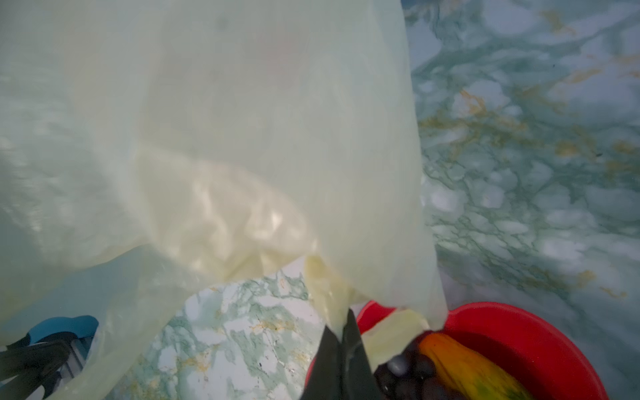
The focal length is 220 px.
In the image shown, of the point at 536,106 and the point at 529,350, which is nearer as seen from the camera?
the point at 529,350

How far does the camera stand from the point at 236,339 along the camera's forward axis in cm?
31.1

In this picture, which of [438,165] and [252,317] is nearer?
[438,165]

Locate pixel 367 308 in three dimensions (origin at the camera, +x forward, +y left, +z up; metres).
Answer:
(0.195, -0.026, -0.093)

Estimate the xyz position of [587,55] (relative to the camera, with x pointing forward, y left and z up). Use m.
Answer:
(0.206, -0.230, 0.121)

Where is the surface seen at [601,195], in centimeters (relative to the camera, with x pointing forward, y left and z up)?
(18.2, -21.5, 0.0)

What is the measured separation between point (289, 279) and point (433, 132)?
24.5 cm

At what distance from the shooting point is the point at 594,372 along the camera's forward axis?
131 mm

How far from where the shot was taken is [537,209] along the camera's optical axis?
198 mm

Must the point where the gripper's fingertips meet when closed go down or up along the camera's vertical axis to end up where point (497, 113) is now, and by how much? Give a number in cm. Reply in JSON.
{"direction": "up", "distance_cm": 12.8}

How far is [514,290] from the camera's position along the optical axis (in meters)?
0.193

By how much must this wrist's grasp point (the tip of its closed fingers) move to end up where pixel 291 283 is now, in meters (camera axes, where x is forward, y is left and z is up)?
(0.198, 0.059, -0.059)

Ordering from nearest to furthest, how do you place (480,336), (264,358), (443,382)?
1. (443,382)
2. (480,336)
3. (264,358)

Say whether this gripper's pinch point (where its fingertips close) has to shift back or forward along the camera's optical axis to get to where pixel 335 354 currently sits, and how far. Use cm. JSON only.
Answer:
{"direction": "back", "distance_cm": 2.7}

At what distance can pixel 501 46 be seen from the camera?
9.47 inches

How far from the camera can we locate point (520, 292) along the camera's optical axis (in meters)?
0.191

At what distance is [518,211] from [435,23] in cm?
23.3

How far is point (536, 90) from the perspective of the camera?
218 mm

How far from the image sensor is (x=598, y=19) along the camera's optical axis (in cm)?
20.8

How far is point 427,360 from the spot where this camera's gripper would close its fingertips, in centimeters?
11.4

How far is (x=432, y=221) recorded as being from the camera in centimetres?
23.4

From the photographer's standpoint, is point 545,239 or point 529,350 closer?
point 529,350

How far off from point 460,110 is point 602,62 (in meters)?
0.116

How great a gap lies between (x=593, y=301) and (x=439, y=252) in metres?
0.111

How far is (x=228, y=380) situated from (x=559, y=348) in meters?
0.362

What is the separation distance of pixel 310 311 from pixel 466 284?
174 mm

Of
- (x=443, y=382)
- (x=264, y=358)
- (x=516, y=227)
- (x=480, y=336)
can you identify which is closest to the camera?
(x=443, y=382)
